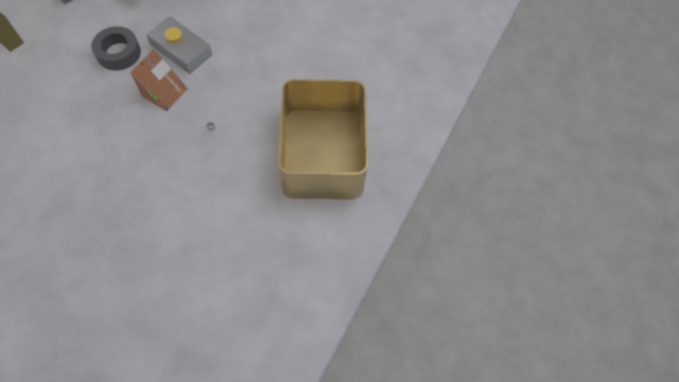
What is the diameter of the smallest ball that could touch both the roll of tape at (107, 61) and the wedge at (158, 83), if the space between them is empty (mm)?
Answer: 41 mm
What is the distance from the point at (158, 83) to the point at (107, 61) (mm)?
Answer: 76 mm
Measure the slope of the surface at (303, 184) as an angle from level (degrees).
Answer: 90°
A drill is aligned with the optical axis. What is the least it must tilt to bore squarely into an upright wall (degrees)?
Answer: 64°
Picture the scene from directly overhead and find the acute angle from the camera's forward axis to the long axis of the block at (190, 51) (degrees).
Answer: 55°
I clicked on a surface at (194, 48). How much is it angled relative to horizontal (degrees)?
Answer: 1°
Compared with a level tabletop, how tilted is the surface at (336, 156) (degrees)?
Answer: 0°
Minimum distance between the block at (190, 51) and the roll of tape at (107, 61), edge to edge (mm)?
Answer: 12 mm
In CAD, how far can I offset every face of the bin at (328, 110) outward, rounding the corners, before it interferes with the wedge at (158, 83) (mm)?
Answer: 127 mm
